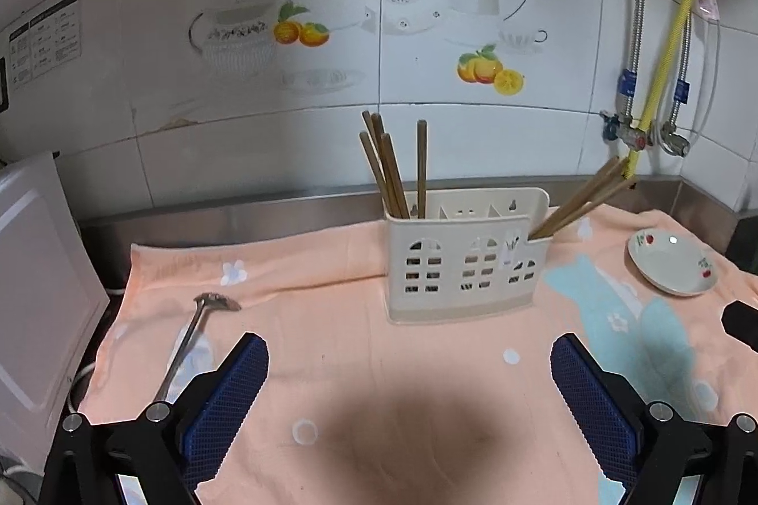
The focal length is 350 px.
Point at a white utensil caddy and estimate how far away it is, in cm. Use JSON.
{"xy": [464, 261], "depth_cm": 37.1}
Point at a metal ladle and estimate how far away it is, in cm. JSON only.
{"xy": [216, 302], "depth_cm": 37.9}
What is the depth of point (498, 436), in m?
0.285
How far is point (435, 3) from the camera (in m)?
0.358
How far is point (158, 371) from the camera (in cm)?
29.3
